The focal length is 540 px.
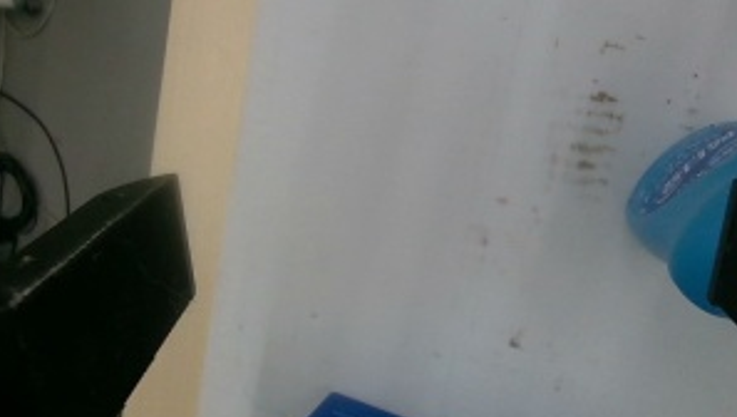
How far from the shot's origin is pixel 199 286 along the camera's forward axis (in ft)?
1.573

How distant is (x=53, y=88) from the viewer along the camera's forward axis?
1312mm

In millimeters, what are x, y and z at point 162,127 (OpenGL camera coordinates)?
(-179, 71, -474)

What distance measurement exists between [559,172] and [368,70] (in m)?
0.153

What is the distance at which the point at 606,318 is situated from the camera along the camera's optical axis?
0.361 m

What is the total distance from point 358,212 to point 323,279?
0.201ft

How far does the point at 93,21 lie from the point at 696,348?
1346mm

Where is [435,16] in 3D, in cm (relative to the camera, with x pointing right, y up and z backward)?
(4.7, 13.5, -36.8)

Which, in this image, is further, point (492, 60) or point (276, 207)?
point (276, 207)

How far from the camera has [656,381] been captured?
0.356m

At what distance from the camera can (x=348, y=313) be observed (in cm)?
42.3

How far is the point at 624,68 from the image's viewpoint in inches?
13.13

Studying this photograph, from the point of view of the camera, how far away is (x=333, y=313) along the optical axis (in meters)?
0.428

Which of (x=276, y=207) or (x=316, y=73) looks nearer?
(x=316, y=73)

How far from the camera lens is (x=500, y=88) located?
361 millimetres

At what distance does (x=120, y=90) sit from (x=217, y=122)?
934 millimetres

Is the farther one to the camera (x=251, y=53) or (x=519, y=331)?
(x=251, y=53)
